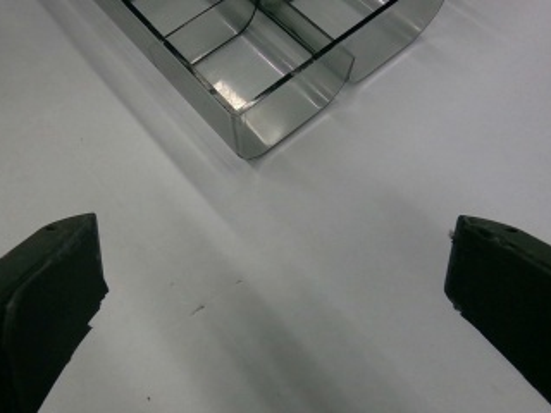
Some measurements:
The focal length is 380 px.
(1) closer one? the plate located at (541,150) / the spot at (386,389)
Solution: I can't find the plate in this picture.
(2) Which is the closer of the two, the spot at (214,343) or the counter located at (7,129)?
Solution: Looks like the spot at (214,343).
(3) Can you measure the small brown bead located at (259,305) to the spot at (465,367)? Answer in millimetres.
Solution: I can't tell, because I don't see any small brown bead.
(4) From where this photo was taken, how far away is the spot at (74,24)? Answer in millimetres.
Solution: About 193 millimetres from the camera.
